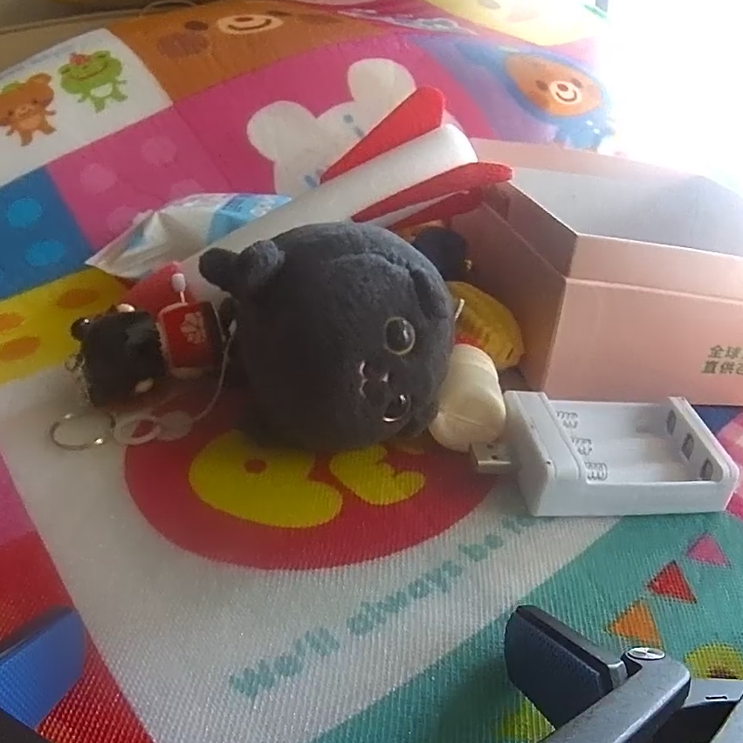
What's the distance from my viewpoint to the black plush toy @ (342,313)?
Roughly 171mm.
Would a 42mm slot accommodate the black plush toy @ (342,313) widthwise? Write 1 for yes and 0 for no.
0
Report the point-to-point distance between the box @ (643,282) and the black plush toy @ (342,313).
Roughly 120mm.
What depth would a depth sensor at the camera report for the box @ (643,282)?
Roughly 205mm.
